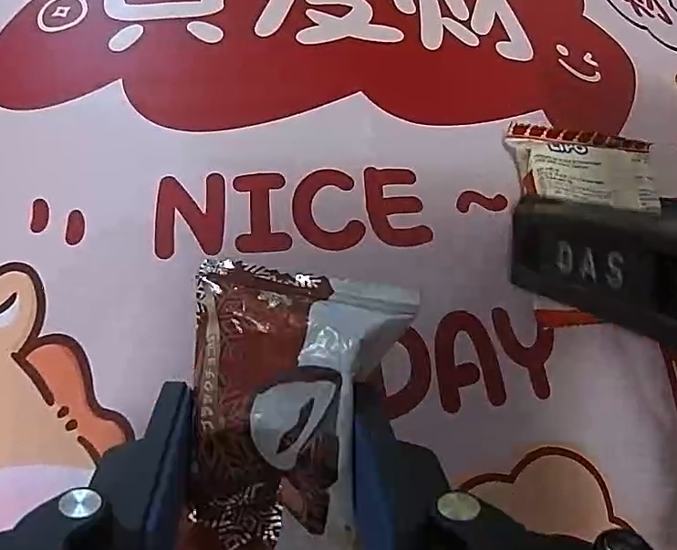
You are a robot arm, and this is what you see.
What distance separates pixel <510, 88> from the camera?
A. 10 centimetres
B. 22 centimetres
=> B. 22 centimetres
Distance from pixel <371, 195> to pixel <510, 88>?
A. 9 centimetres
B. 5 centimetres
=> A. 9 centimetres
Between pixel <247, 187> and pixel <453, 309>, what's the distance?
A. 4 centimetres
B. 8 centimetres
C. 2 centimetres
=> B. 8 centimetres
